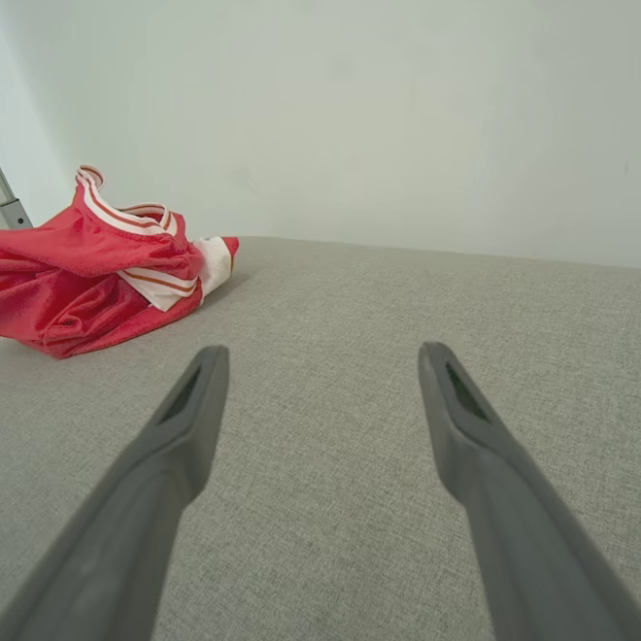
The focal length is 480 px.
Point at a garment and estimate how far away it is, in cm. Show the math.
Pixel: (78, 280)
Endpoints: (43, 352), (115, 208)
Size in the image = √((115 − 43)² + (352 − 208)²) = 161 px
True size ≈ 13.5 cm
Depth = focal length × true size ÷ size in the image = 480 × 13.5 ÷ 161 = 40.2 cm
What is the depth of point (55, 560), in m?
0.062
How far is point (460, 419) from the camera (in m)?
0.088
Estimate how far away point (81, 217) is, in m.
0.423
